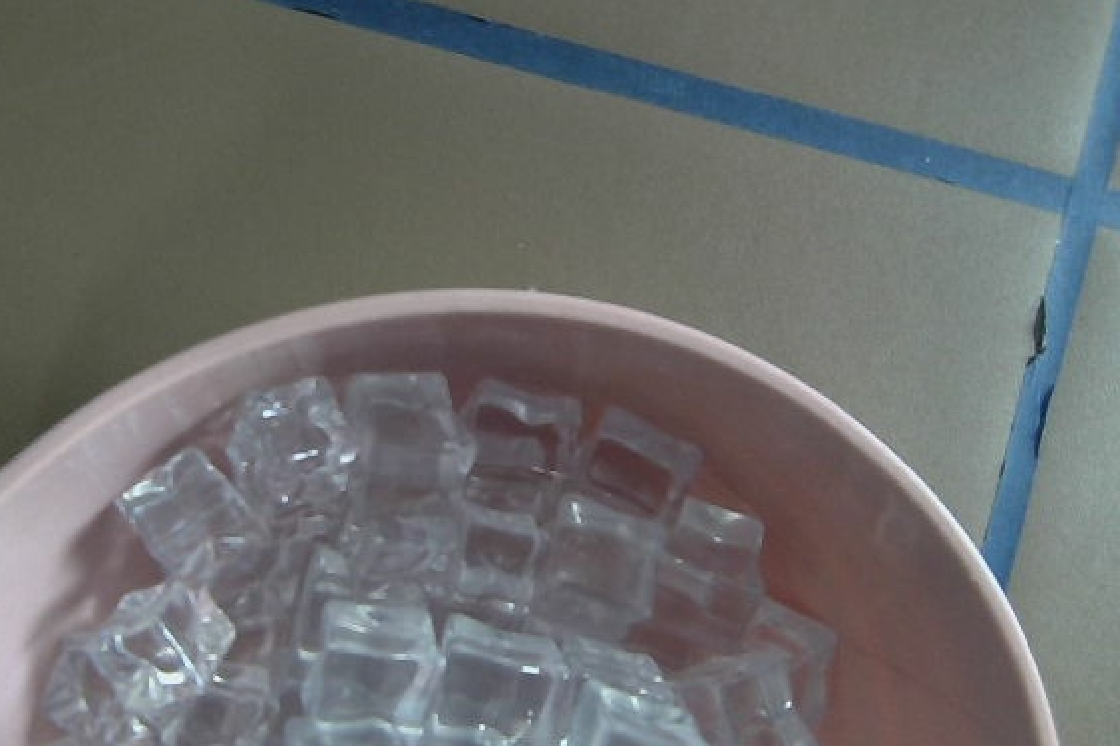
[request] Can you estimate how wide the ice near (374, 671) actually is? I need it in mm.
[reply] Around 23 millimeters, I'd say.
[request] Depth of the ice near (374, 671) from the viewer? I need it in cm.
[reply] It's about 18.0 centimeters away.
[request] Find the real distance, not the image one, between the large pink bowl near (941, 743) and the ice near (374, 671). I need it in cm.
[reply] About 10.9 centimeters apart.
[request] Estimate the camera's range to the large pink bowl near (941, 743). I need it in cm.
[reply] Depth: 17.4 centimeters.
